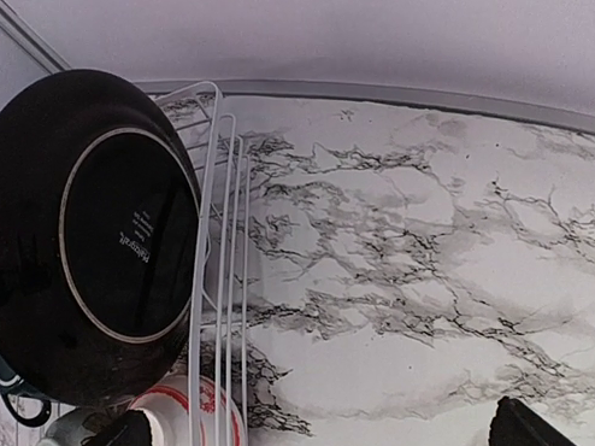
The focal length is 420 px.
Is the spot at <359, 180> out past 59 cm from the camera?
no
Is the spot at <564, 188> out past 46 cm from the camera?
no
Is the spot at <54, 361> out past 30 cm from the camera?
no
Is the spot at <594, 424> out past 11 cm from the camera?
yes
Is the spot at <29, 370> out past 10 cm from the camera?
yes
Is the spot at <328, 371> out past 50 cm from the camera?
no
